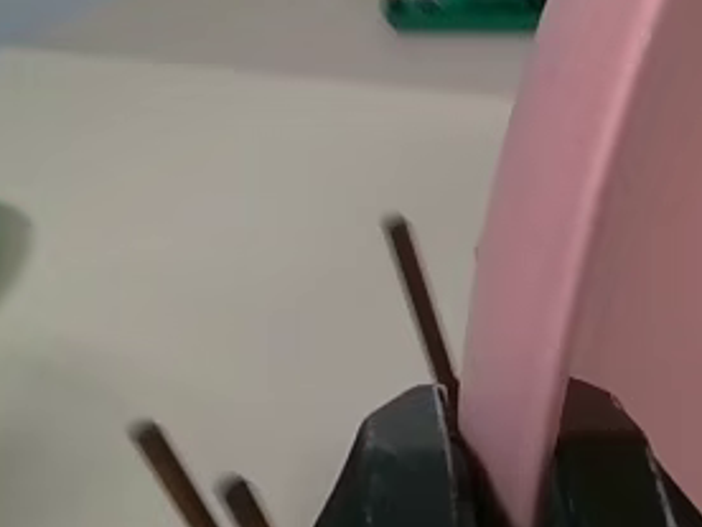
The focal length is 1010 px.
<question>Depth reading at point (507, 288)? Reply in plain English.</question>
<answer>The distance between the lens and point (507, 288) is 2.9 in.</answer>
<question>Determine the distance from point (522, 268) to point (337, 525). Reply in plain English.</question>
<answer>Point (337, 525) lies at a distance from point (522, 268) of about 0.9 in.</answer>
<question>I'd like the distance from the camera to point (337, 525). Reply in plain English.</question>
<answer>The scene depth at point (337, 525) is 2.8 in.</answer>
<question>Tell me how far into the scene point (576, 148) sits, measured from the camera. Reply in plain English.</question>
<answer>In camera coordinates, point (576, 148) has a depth of 2.7 in.</answer>
